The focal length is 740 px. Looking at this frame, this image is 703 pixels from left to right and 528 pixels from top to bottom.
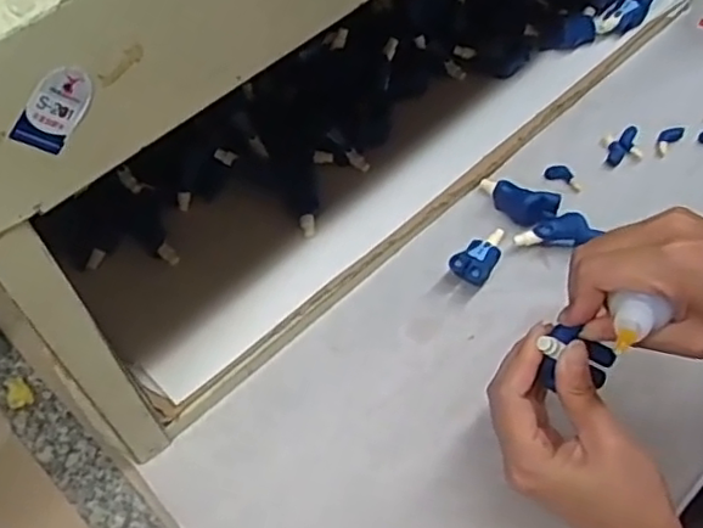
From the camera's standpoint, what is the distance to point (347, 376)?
17.89 inches

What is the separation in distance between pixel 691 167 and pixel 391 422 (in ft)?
0.96

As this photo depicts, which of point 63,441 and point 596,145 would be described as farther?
point 596,145

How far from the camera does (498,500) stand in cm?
40.0

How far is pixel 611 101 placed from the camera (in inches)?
22.28

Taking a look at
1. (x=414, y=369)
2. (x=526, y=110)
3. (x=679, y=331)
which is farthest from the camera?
(x=526, y=110)

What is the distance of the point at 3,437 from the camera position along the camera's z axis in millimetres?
437

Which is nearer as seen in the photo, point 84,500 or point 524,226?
point 84,500

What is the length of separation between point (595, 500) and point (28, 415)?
32.5 centimetres

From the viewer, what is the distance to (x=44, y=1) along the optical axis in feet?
0.73

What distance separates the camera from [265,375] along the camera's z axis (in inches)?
18.14

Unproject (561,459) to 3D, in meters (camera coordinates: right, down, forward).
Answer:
(0.099, 0.092, 0.348)

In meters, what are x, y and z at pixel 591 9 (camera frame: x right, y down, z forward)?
(0.192, -0.204, 0.592)

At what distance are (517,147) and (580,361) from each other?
220 millimetres

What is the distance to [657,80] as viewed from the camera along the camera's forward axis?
581 mm

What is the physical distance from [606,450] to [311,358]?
18.8cm

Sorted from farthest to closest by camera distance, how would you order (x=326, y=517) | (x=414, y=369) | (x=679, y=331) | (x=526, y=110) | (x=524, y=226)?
1. (x=526, y=110)
2. (x=524, y=226)
3. (x=414, y=369)
4. (x=326, y=517)
5. (x=679, y=331)

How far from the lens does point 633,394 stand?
0.45 meters

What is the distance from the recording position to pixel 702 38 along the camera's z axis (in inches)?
24.01

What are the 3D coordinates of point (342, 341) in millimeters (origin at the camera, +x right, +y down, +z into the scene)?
(-6, 49, 469)

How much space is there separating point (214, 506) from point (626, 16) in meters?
0.47

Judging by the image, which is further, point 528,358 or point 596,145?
point 596,145

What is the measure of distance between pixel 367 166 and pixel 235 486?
23.6 cm
